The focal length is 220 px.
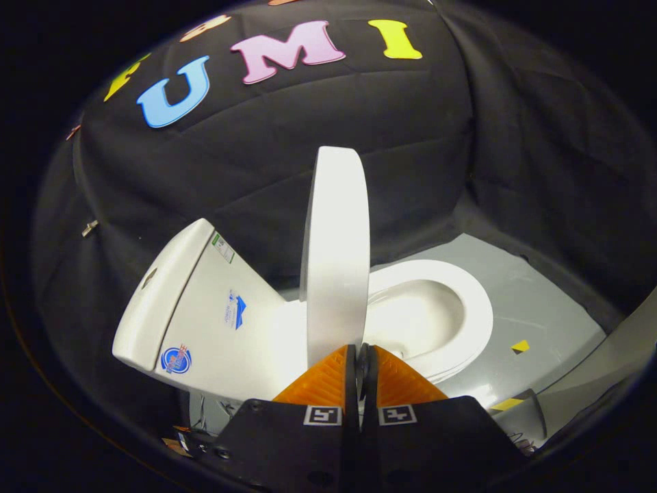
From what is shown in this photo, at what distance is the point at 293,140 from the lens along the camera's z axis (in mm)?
668

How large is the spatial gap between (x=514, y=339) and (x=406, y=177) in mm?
824

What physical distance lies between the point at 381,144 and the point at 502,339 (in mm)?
907

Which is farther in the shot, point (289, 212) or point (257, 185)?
point (289, 212)

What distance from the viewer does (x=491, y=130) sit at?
620 mm

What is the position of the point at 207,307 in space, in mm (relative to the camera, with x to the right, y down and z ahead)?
(-182, 97, 284)

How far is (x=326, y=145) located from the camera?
0.696 metres

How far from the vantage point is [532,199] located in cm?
60.8

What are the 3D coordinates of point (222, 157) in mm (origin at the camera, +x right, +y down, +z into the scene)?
(-380, -353, 659)

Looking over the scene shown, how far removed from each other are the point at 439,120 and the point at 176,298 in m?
0.980

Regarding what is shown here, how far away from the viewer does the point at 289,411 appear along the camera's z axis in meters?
0.065

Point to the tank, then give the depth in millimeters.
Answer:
(191, 308), 254 millimeters

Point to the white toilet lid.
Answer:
(335, 260)

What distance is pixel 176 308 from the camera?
0.752 ft

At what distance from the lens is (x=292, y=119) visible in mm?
618

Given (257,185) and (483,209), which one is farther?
(483,209)

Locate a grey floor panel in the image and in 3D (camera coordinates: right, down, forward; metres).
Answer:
[547,301], at (0.827, 0.237, 0.521)

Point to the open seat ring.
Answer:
(475,312)

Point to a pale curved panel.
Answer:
(628,335)

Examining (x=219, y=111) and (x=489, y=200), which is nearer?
(x=219, y=111)

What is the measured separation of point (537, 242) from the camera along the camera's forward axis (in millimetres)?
661

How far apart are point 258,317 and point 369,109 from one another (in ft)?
2.522
